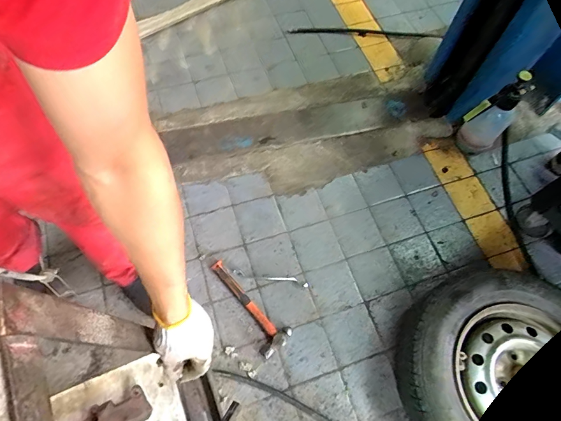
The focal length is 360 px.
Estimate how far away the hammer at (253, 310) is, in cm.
110.4
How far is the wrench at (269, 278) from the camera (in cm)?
115.6
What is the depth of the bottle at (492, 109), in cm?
127.2
